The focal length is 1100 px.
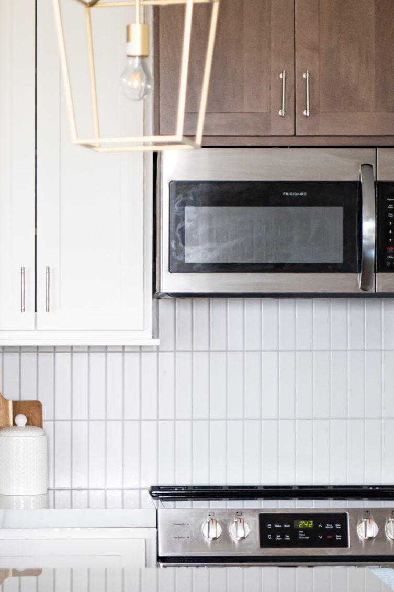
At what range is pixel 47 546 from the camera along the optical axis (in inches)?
118

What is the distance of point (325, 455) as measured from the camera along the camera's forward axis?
11.9ft

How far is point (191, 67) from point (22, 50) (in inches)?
20.7

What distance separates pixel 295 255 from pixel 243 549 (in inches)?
33.9

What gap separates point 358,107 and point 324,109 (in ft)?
0.32

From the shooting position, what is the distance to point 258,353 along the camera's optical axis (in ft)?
11.9

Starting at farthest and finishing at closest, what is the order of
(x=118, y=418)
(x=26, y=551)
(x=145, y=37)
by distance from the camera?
(x=118, y=418) > (x=26, y=551) > (x=145, y=37)

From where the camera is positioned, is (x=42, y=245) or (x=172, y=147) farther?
(x=42, y=245)

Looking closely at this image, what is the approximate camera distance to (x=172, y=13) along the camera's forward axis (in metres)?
3.28

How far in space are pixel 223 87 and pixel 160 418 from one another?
1073 mm

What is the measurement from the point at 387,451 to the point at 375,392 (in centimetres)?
20

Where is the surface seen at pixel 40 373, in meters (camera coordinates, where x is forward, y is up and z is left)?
(3.54, -0.25, 0.51)

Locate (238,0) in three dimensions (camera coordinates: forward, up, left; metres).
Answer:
(3.22, 0.84, -0.11)

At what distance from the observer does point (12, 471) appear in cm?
329

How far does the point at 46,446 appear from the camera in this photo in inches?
134

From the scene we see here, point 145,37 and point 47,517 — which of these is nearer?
point 145,37

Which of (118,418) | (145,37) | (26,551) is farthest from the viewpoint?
(118,418)

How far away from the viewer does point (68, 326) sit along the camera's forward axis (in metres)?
3.25

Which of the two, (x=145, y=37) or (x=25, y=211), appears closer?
(x=145, y=37)

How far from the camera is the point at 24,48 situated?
329 cm

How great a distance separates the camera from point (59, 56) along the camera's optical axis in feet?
10.8

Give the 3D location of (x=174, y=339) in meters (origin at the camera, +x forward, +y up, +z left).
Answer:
(3.59, -0.14, 0.07)

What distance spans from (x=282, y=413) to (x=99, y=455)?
62cm
